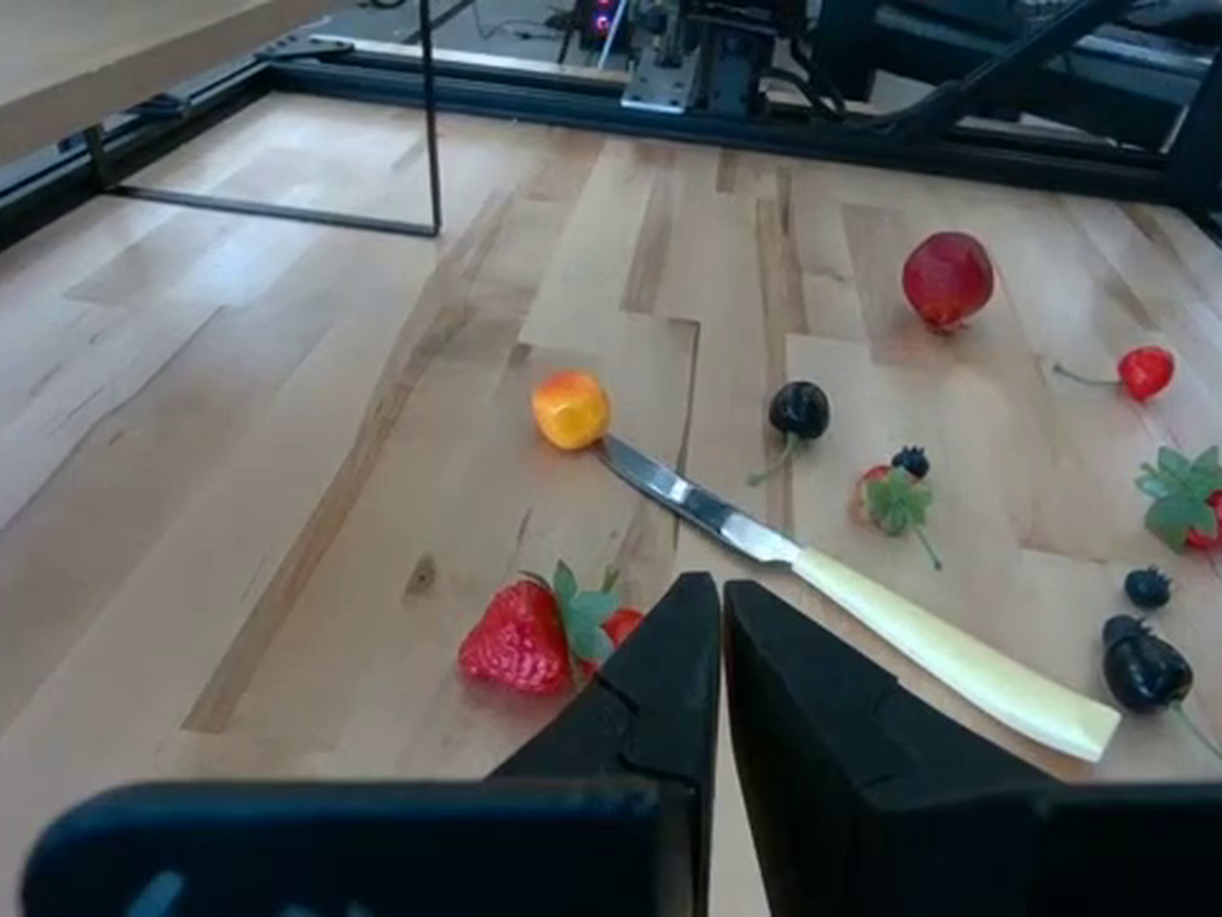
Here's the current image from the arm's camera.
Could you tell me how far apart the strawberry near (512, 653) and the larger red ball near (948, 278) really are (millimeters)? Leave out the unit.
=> 314
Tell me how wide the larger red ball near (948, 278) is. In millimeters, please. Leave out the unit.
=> 46
